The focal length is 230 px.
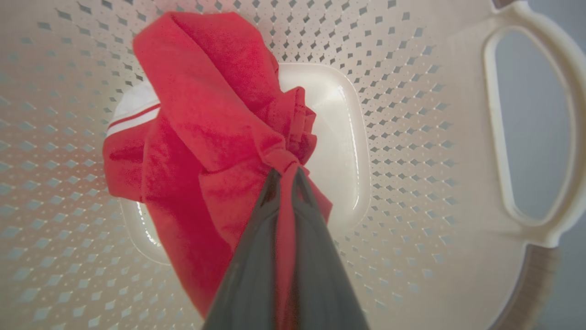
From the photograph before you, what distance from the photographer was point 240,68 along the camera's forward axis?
0.568 feet

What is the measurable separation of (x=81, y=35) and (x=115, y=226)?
0.157 metres

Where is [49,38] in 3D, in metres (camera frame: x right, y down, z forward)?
(-0.160, -0.080, 0.138)

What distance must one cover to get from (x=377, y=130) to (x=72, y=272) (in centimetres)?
27.9

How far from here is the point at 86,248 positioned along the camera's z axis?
0.170 m

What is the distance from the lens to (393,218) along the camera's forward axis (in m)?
0.200

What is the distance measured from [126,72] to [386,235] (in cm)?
27.0

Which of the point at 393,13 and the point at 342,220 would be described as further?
the point at 342,220

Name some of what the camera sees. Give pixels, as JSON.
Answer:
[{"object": "basket wall", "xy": [411, 137]}, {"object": "clothes", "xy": [206, 114]}]

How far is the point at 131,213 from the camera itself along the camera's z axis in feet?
0.721

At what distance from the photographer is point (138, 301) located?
0.547 ft

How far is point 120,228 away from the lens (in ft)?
0.669

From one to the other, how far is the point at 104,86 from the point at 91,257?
14.1 centimetres

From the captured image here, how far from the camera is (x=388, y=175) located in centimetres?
21.8

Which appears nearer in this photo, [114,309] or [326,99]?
[114,309]

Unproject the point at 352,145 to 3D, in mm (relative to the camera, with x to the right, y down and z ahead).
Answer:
(70, -15, 263)

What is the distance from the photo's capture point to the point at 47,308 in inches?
4.95

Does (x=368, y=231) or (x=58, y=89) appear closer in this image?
(x=58, y=89)
